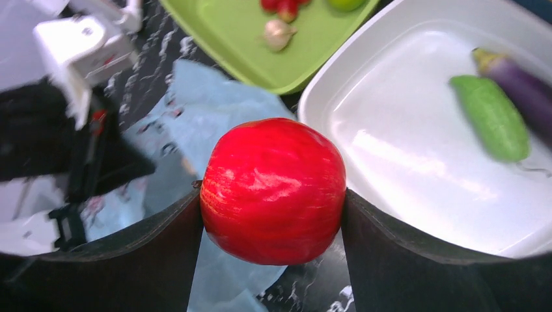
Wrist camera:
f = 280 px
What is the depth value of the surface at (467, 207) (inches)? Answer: 14.8
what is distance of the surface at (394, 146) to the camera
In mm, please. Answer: 416
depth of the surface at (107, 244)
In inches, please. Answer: 3.0
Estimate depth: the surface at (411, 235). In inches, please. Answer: 3.3
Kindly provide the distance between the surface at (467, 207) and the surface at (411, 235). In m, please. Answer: 0.366
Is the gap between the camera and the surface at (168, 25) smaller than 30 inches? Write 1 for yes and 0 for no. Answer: 1
